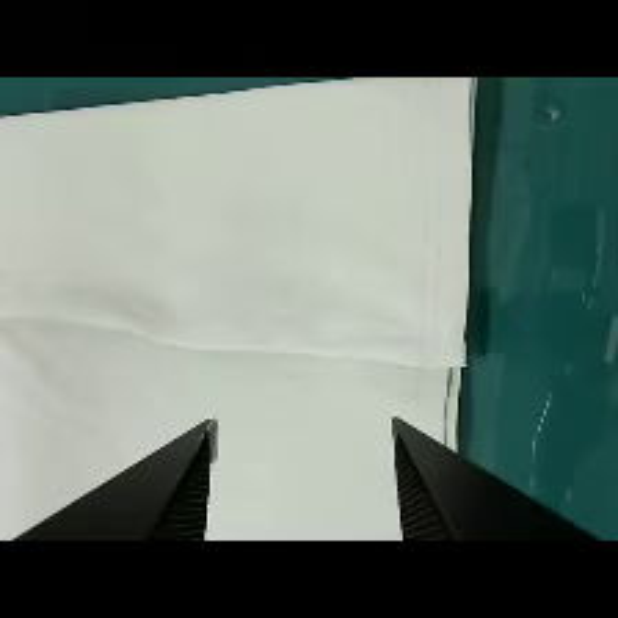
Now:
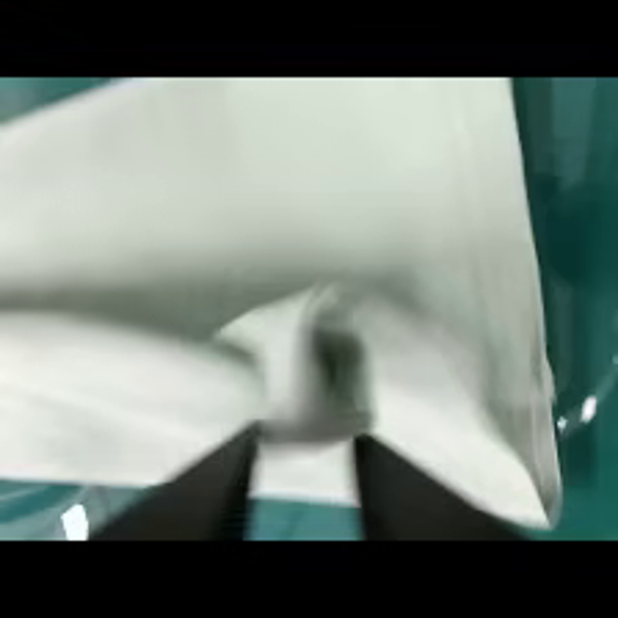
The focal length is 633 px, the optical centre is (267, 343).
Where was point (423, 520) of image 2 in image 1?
on the gripper
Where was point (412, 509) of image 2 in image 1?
on the gripper
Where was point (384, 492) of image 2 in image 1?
on the gripper
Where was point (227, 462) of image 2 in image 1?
on the gripper
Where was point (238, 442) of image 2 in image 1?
on the gripper
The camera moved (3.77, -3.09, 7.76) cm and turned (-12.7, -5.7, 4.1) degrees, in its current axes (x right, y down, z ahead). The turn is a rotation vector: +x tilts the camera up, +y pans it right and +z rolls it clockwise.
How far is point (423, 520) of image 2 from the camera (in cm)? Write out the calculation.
Match in image 1: it moves with the camera, so can't triangulate
Depth by eye ≈ 10.8 cm
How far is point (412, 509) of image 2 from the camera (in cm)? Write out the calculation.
Match in image 1: it moves with the camera, so can't triangulate
Depth by eye ≈ 11.3 cm
